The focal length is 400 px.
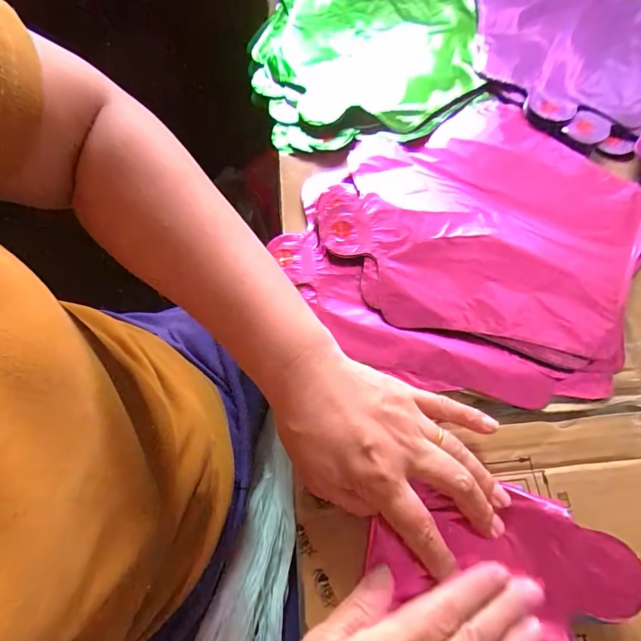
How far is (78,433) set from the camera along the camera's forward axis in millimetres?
199

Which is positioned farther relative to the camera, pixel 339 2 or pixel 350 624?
pixel 339 2

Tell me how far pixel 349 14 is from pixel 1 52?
0.386m

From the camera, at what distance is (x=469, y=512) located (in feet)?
0.779

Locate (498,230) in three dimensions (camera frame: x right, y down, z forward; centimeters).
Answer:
(14.3, -7.2, 32.0)

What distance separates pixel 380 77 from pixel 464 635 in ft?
1.549

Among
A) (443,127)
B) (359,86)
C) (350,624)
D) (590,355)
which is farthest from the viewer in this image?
(359,86)

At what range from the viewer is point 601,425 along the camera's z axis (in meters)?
0.276

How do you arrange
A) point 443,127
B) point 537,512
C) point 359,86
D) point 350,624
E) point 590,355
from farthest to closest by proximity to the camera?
point 359,86, point 443,127, point 590,355, point 537,512, point 350,624

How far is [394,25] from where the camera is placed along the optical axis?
433 millimetres

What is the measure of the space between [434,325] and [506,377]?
61 millimetres

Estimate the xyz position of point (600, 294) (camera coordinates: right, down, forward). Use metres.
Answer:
(0.211, -0.020, 0.303)

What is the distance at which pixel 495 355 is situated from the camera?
288 millimetres

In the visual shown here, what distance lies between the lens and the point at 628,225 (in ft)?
1.087

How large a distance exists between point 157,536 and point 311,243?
24.2cm

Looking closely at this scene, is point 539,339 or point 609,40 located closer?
point 539,339

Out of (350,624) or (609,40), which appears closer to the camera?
(350,624)

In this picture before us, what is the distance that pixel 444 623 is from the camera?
0.694 feet

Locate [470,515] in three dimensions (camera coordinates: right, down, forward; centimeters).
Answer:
(8.9, 11.5, 23.8)

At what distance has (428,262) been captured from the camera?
0.306 metres

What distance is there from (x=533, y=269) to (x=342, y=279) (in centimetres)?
14.8

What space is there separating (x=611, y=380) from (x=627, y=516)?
0.087 meters

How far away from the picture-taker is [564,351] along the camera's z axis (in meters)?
0.287
